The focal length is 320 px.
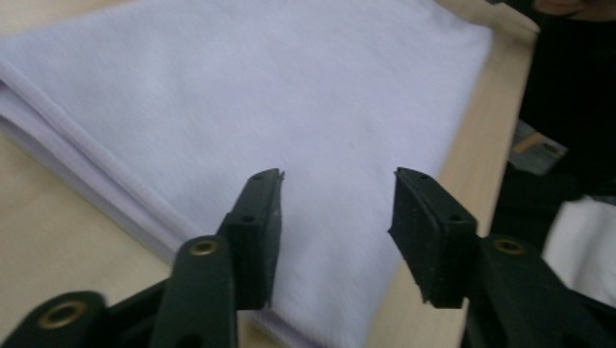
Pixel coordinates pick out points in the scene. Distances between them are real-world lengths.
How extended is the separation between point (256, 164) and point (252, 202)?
0.105 meters

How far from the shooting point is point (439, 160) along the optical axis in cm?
24.3

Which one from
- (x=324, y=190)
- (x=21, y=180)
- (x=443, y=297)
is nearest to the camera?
(x=443, y=297)

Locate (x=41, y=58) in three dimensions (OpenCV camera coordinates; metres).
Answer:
(-0.149, -0.065, 0.175)

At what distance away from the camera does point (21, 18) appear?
0.186 m

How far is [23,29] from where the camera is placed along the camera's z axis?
0.599 feet

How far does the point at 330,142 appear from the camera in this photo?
8.45 inches

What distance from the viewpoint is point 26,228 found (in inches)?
5.10

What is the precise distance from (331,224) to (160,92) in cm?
12.9

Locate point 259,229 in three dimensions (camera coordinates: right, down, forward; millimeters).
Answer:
(-11, 13, 72)

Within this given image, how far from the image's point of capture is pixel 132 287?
131 mm

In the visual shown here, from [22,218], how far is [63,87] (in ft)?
0.253

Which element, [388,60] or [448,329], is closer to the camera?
[448,329]

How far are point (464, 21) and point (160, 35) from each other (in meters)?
0.381

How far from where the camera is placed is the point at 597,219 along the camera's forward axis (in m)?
0.296

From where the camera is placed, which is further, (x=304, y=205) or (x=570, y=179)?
(x=570, y=179)

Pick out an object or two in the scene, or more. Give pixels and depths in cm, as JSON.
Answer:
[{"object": "towel", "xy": [291, 109], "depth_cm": 22.0}]

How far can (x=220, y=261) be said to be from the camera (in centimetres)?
6.3
